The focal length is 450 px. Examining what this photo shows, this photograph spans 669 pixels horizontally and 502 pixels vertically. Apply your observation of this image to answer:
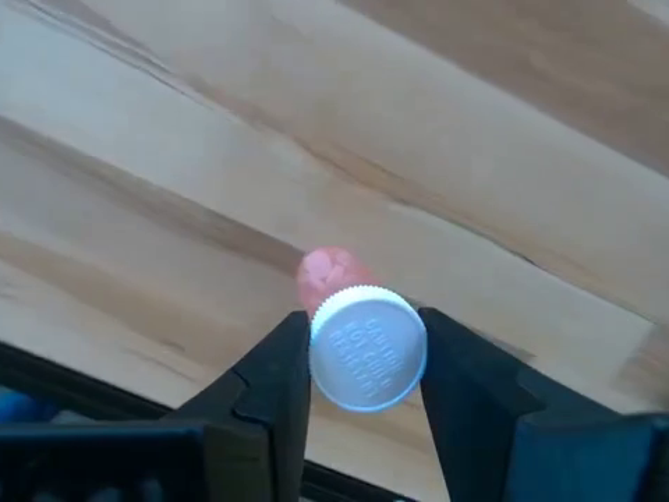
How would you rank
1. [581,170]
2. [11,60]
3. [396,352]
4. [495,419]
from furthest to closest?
[581,170] > [11,60] > [396,352] > [495,419]

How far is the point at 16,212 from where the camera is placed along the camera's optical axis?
17.8 centimetres

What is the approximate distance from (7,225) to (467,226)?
0.621 ft

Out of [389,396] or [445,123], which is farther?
[445,123]

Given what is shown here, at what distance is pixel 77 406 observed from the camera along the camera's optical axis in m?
0.201

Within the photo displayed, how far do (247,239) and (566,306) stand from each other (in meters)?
0.145

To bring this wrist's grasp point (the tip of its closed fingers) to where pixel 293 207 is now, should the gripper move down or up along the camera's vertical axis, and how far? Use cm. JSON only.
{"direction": "up", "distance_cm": 3.7}

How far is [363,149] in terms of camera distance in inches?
6.97

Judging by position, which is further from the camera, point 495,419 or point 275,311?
point 275,311

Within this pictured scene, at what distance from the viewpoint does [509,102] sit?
0.571ft

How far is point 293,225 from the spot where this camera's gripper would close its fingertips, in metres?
0.085

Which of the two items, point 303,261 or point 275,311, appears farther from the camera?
point 275,311

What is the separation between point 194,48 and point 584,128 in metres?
0.153

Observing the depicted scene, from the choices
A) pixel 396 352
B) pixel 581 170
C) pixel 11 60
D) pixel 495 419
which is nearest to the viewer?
pixel 495 419

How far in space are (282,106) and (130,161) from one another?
2.48 inches

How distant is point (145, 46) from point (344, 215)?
0.097 m

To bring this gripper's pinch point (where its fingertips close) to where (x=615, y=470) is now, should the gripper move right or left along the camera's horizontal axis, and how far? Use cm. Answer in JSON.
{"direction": "right", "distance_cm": 1.9}

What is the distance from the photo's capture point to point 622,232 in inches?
7.65

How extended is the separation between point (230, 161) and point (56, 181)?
0.229ft

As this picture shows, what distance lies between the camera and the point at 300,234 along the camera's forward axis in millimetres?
187

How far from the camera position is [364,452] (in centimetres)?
22.4

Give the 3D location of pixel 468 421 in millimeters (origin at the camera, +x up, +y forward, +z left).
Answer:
(-28, 73, -22)

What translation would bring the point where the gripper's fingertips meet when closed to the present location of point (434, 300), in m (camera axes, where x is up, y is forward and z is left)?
(-0.003, 0.091, -0.036)

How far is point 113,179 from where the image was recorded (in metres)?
0.175

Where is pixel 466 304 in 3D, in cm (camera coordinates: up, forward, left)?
(-2.4, 20.2, -5.9)

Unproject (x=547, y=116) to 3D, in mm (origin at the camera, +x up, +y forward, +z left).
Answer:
(52, 177, -83)

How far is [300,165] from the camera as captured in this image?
0.178m
